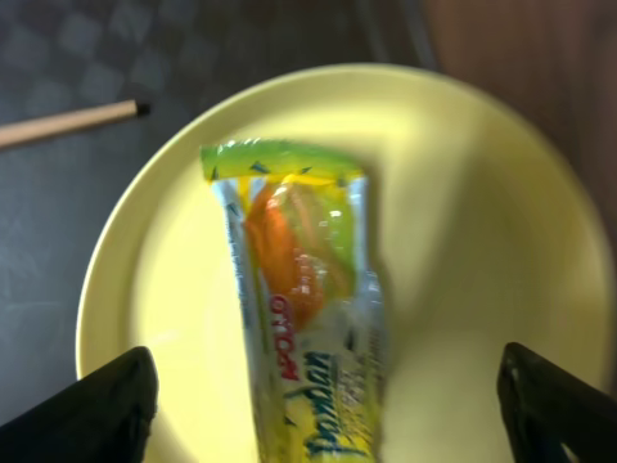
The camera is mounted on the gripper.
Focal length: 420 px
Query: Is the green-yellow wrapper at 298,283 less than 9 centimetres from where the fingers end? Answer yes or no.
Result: Yes.
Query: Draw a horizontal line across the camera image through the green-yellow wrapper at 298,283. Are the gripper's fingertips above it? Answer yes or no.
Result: No.
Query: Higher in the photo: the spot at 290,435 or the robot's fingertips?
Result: The robot's fingertips.
